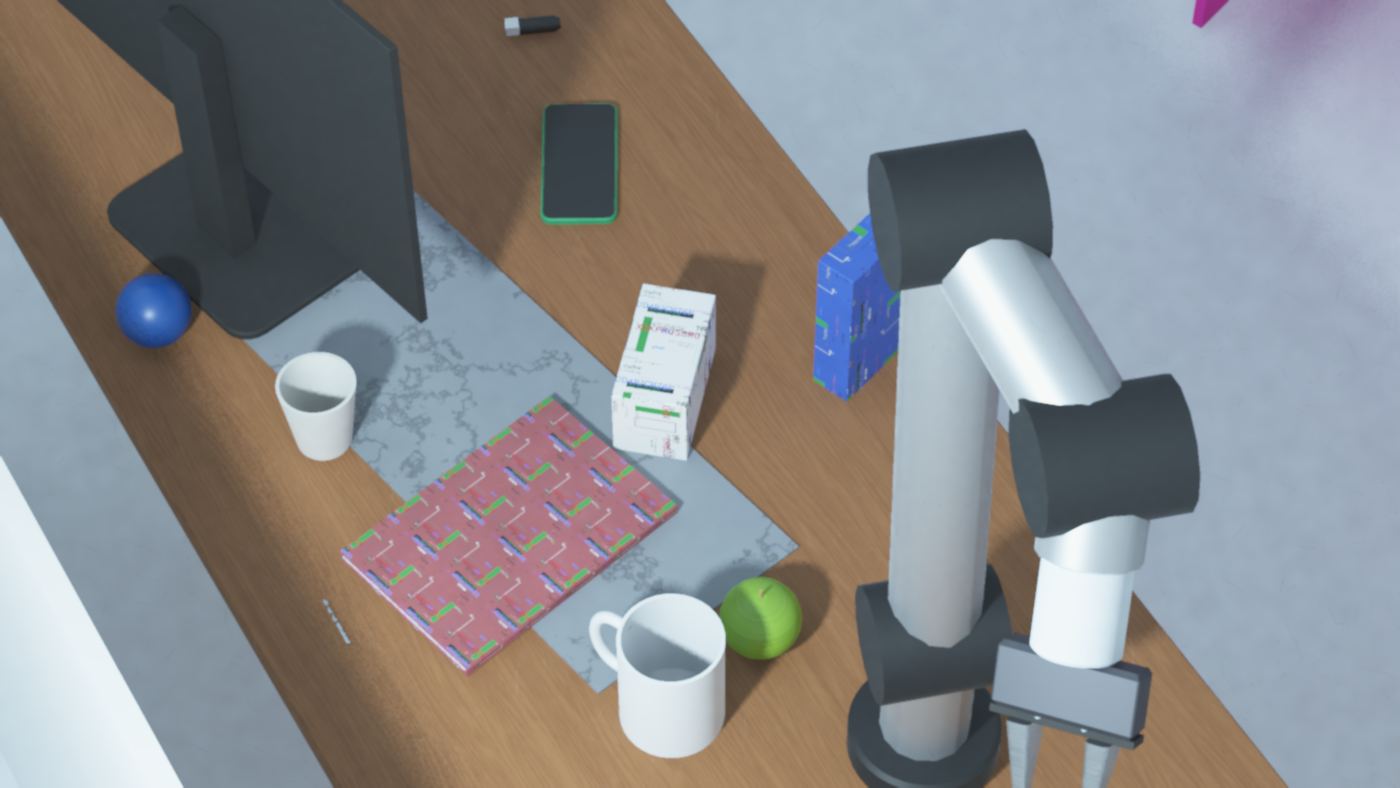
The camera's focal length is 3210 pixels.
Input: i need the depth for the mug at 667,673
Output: The camera depth at the mug at 667,673 is 2.65 m.
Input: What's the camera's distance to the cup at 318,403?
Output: Looking through the camera, the cup at 318,403 is about 2.80 m away.
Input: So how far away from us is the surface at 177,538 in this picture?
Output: The surface at 177,538 sits 3.56 m from the camera.
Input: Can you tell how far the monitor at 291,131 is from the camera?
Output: The monitor at 291,131 has a depth from the camera of 2.71 m.
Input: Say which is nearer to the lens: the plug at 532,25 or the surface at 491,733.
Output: Between the plug at 532,25 and the surface at 491,733, the one closer to the camera is the surface at 491,733.
